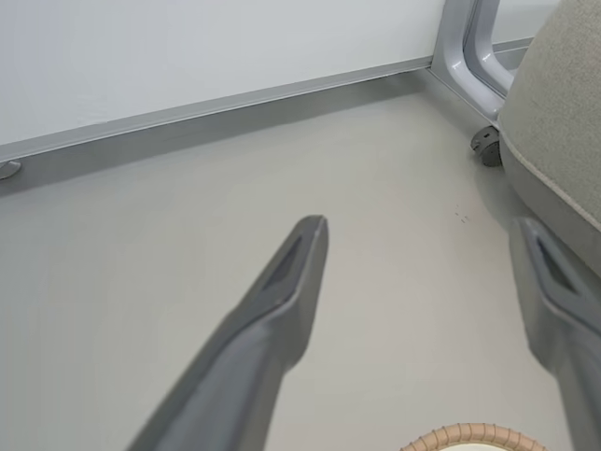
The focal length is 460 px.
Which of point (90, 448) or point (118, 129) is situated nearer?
point (90, 448)

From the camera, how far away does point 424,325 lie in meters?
0.47

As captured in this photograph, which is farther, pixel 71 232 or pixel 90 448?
pixel 71 232

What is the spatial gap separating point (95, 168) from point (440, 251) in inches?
16.99

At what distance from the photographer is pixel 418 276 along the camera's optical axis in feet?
1.68

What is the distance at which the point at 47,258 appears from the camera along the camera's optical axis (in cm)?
52.9

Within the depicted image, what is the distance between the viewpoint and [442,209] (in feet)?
1.90

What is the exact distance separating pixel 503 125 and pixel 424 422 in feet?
1.12

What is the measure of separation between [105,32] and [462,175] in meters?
0.46

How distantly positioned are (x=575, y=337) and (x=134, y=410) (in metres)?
0.43

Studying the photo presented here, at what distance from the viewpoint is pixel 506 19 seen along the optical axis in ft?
2.32

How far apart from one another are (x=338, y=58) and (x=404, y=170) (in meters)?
0.18

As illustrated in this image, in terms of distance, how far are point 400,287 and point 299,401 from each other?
16.3cm

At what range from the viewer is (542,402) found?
41.7cm

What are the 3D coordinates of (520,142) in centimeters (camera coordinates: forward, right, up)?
(47.5, 24.7, 9.4)

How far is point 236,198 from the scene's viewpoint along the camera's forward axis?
586 millimetres

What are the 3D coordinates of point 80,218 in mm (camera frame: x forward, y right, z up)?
(563, -237, 9)

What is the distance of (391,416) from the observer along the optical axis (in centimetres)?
41.7

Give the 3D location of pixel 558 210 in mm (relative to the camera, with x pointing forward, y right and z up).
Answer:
(460, 285, 16)

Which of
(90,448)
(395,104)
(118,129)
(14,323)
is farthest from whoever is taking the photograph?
(395,104)

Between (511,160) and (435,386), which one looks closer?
(435,386)

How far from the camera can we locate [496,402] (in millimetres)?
420

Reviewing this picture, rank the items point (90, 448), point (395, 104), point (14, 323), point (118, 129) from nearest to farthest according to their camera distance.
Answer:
1. point (90, 448)
2. point (14, 323)
3. point (118, 129)
4. point (395, 104)
